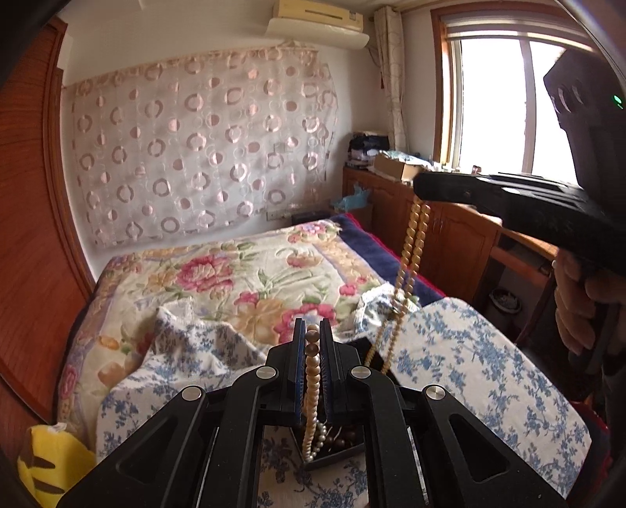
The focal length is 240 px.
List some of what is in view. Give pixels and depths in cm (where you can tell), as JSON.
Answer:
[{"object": "black jewelry box", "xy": [344, 455], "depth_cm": 18.2}, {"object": "low cabinet", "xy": [450, 235], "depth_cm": 128.5}, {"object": "blue-flowered cloth", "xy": [470, 360], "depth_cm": 30.5}, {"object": "yellow plush toy", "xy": [51, 461]}, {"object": "pearl necklace", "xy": [312, 375]}, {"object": "flowery quilt", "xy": [243, 281], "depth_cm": 97.0}]

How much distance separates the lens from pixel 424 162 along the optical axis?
1.547 m

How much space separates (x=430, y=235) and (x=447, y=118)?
1.015 m

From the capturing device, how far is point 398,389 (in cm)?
7.1

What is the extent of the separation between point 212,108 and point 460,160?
77.99 inches

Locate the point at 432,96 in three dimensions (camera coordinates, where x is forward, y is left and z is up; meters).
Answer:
(1.403, -0.964, 1.372)

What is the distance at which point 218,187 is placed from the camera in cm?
175.1

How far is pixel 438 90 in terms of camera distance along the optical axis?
52.07 inches

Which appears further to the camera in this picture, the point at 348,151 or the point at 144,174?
the point at 348,151

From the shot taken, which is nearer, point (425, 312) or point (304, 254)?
point (425, 312)

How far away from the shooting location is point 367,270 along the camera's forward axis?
1.047 metres

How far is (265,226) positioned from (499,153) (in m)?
2.036

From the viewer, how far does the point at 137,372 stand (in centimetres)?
38.1

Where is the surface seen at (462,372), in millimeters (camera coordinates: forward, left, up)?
(287, -228, -162)

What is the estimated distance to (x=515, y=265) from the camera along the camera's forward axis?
0.910m

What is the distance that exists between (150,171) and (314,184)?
1.402m

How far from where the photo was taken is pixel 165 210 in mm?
1629

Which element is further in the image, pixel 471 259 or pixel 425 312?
pixel 471 259
